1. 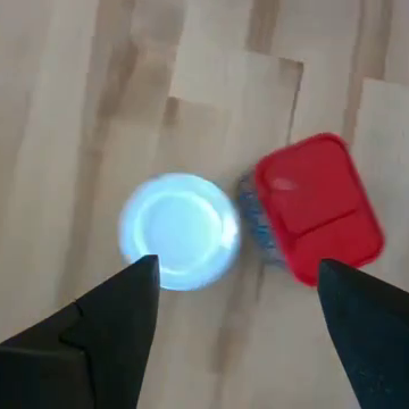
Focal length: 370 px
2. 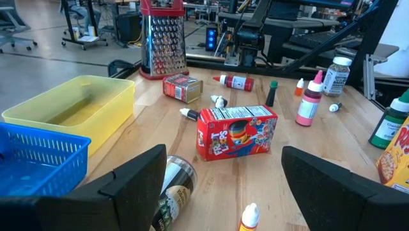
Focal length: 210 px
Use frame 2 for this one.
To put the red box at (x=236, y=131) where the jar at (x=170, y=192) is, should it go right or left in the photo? left
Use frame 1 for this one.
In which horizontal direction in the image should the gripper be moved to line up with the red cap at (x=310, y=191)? right
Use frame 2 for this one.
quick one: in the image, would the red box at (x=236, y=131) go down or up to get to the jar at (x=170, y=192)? down
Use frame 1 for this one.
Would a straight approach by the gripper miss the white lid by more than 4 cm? no
